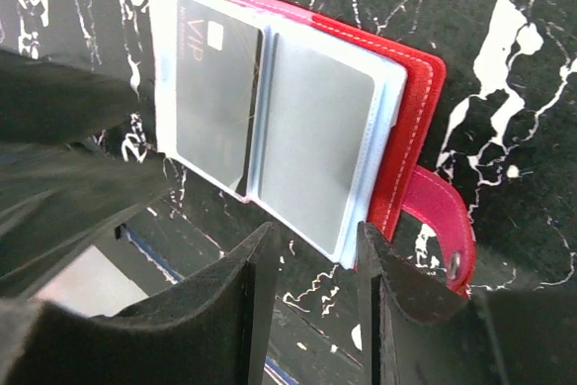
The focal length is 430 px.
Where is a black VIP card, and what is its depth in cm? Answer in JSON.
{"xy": [218, 42], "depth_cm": 18.8}
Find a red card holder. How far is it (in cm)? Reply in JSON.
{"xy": [411, 190], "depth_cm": 17.0}
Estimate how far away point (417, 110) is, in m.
0.154
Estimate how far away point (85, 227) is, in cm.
14.3
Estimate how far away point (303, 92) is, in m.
0.172
